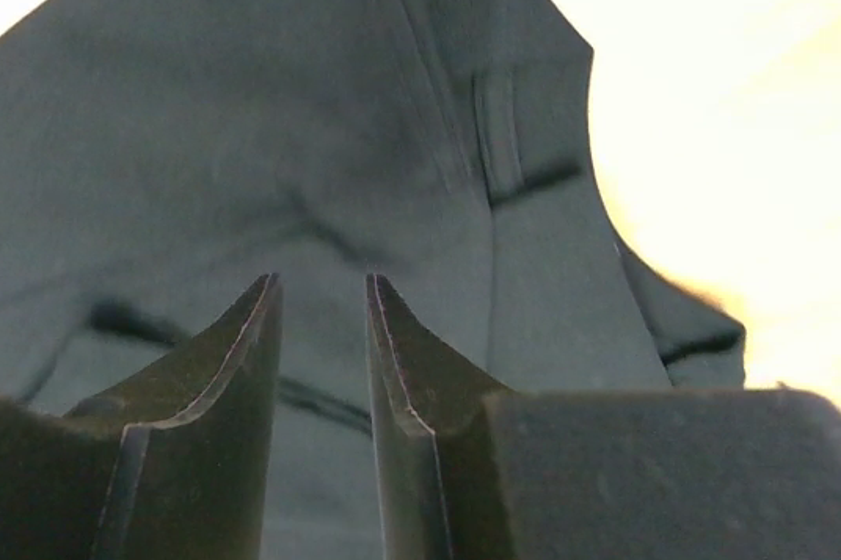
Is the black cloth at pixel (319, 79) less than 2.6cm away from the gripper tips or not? No.
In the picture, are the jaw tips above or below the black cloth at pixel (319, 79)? Below.
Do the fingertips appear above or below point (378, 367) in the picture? Above.
